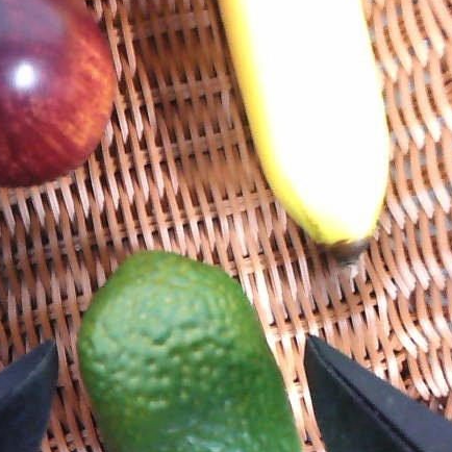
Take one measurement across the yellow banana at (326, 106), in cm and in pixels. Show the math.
Real size ~ 3.8 cm
Opposite edges: (250, 125), (381, 93)
Size in pixels = sqrt((381 - 250)**2 + (125 - 93)**2) = 135 px
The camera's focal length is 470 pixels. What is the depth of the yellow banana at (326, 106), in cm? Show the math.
Depth = focal length * real size / size in pixels = 470 * 3.8 / 135 = 13.2 cm
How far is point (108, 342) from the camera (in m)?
0.115
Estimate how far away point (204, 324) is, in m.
0.113
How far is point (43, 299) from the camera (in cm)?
16.7
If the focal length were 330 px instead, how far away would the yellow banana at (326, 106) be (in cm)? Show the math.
Depth = focal length * real size / size in pixels = 330 * 3.8 / 135 = 9.3 cm
